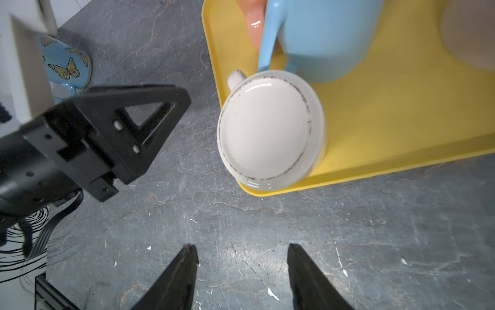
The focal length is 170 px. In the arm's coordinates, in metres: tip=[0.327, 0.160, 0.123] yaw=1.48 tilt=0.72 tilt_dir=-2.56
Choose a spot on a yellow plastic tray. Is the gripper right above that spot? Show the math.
Yellow plastic tray: pixel (410, 110)
Spot straight below the gripper: (288, 208)
Offset right in the picture ≈ 0.105 m
Offset up in the picture ≈ 0.088 m
Picture right, in the arm's axes = (cos(yaw), sin(yaw)) = (cos(1.48), sin(1.48)) = (0.091, 0.996)
Picture up, in the arm's axes = (-sin(yaw), cos(yaw)) = (-0.996, 0.091)
Move = offset right × picture right + offset up × picture up = 0.105 × (0.091, 0.996) + 0.088 × (-0.996, 0.091) = (-0.078, 0.113) m
Goal = tip + move = (0.327, 0.160) + (-0.078, 0.113) = (0.249, 0.273) m
Length of the move = √((-0.078)² + 0.113²) = 0.137 m
Lined up (within 0.02 m)? 0.137 ≥ 0.02, so no
